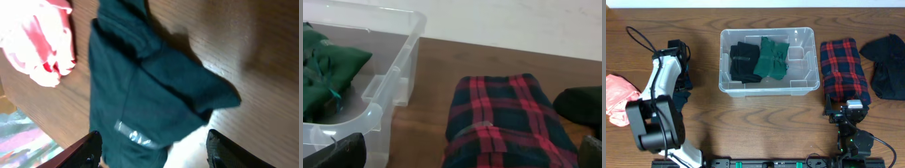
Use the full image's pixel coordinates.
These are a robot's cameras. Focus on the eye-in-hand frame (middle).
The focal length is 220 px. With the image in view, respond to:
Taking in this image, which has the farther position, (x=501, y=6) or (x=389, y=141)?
(x=501, y=6)

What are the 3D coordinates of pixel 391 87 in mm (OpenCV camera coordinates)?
(-50, 3, 184)

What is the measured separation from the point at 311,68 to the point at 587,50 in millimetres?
661

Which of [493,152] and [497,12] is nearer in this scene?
[493,152]

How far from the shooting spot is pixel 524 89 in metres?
0.356

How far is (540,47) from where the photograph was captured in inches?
23.83

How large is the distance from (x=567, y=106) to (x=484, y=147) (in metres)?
0.223

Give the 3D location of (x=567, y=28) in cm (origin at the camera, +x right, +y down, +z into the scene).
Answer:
(32.3, -15.4, 57.2)

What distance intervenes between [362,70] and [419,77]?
0.105 metres

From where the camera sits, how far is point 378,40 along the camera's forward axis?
369 mm

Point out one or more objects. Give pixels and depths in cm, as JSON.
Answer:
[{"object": "container", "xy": [396, 68], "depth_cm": 20.2}]

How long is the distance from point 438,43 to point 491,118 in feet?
1.168

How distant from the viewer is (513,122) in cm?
27.8

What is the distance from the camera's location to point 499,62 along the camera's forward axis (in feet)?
1.739

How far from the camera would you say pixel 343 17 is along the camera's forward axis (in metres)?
0.352

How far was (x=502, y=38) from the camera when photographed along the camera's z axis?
0.598 metres

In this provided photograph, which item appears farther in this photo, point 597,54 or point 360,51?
point 597,54

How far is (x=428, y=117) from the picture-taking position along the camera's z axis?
350 mm
